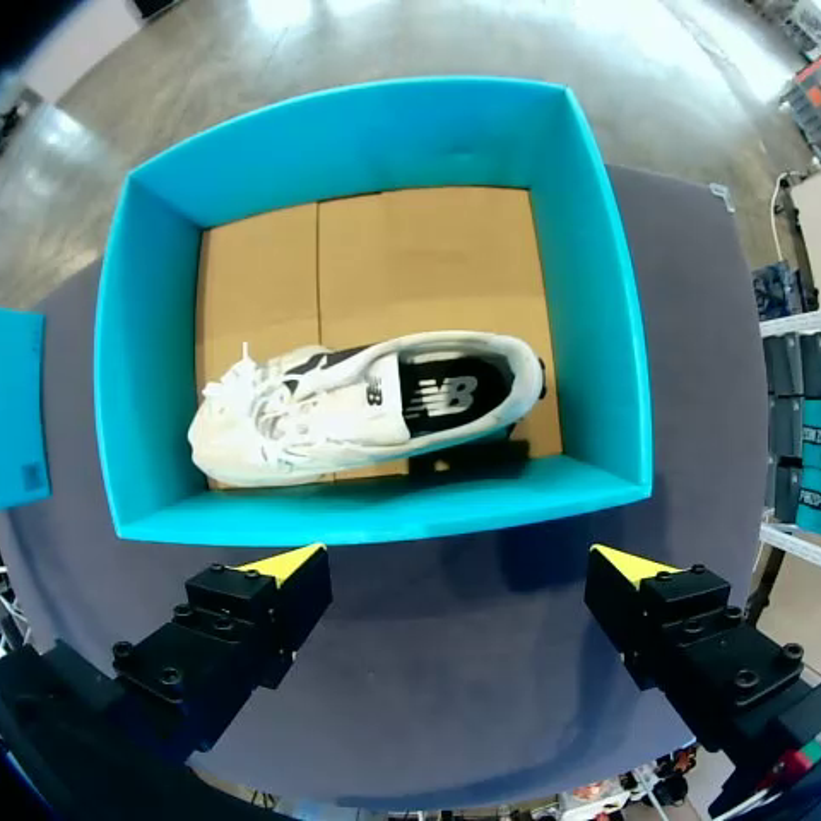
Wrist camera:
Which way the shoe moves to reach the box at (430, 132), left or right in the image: right.
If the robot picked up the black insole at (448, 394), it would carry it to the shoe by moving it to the left in the frame.
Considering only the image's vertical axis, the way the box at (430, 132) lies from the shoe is up.
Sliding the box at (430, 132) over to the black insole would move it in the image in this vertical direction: down.
